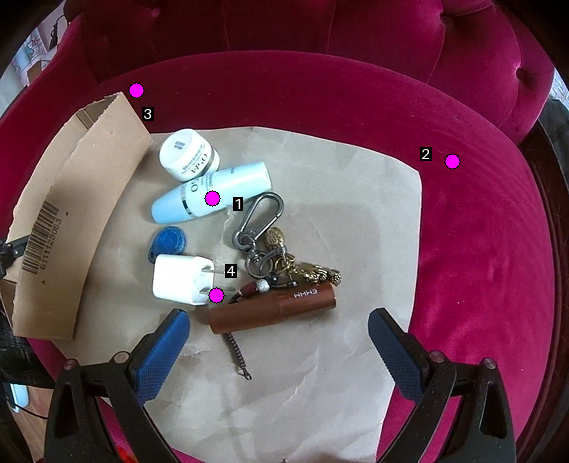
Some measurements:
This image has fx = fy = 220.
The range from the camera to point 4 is 12.9 cm.
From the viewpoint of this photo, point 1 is 13.3 cm away.
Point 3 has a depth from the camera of 23.0 cm.
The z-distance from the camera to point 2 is 16.0 cm.
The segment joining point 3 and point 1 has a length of 31.0 cm.
